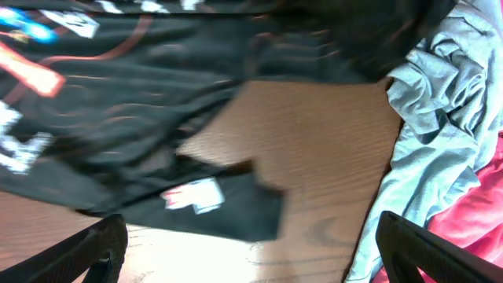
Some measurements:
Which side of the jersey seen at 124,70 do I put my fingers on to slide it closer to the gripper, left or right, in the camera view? left
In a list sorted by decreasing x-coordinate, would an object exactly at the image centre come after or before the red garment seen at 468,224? after
